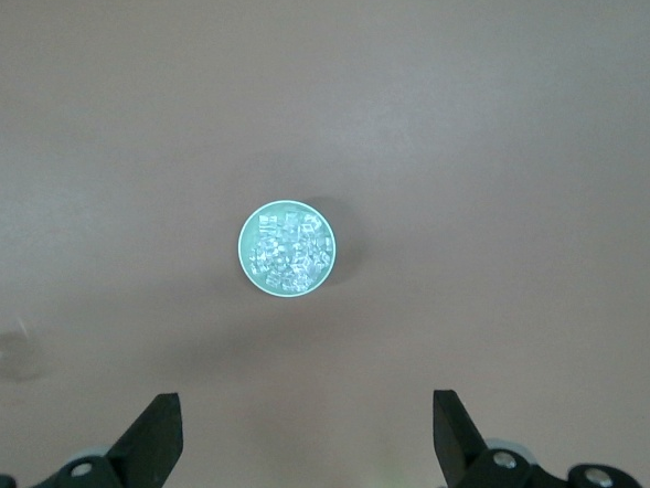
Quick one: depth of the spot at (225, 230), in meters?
0.639 m
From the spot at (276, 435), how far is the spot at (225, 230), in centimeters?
33.7 cm
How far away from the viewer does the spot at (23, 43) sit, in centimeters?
61.6 cm
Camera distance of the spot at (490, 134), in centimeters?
59.9 cm
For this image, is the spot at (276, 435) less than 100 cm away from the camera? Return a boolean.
true
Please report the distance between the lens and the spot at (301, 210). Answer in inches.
23.3 in
